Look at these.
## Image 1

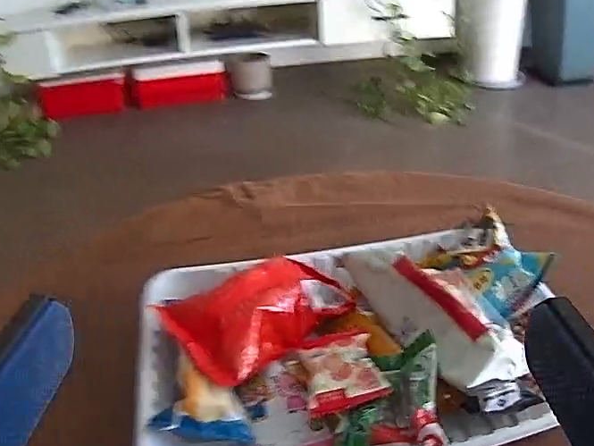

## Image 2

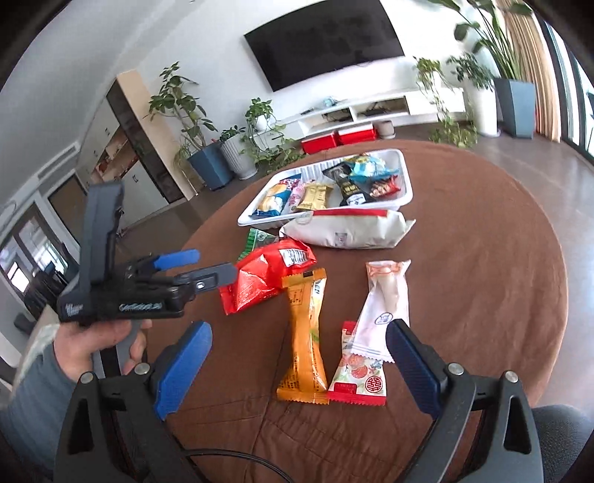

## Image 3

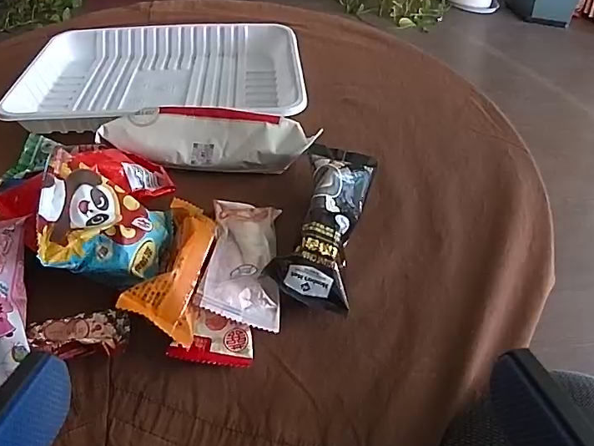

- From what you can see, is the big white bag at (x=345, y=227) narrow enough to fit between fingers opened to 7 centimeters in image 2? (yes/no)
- yes
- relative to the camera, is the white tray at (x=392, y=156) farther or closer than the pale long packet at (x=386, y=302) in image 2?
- farther
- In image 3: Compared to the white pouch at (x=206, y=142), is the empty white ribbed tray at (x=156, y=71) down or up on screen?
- up
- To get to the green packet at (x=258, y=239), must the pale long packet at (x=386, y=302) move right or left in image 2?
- left
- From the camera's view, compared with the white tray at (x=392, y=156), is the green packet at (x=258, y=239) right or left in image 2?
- left
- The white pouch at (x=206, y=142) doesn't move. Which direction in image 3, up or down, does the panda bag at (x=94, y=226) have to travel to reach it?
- up
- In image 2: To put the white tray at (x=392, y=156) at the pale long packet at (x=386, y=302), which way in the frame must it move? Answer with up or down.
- down
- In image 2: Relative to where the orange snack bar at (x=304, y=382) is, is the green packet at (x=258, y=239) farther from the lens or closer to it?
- farther
